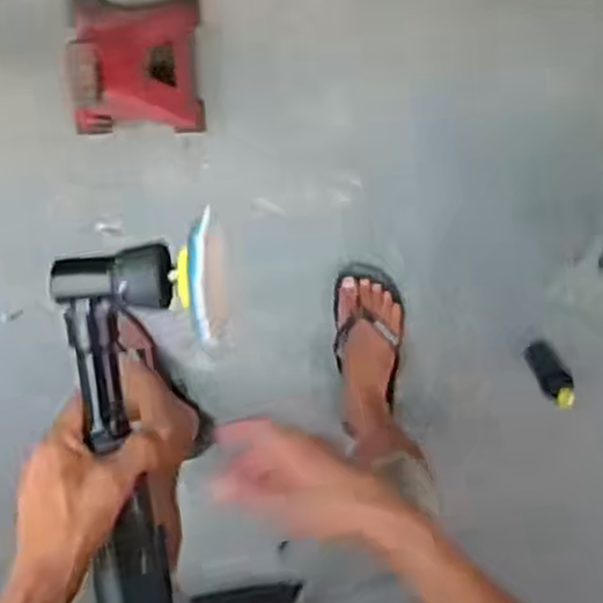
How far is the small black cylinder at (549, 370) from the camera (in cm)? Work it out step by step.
Edges: (534, 340), (571, 408)
True size ≈ 11.1 cm
Apparent size = √((571 - 534)² + (408 - 340)²) = 77 px
Focal length ≈ 850 px
Depth = focal length × true size / apparent size = 850 × 11.1 / 77 = 122.5 cm
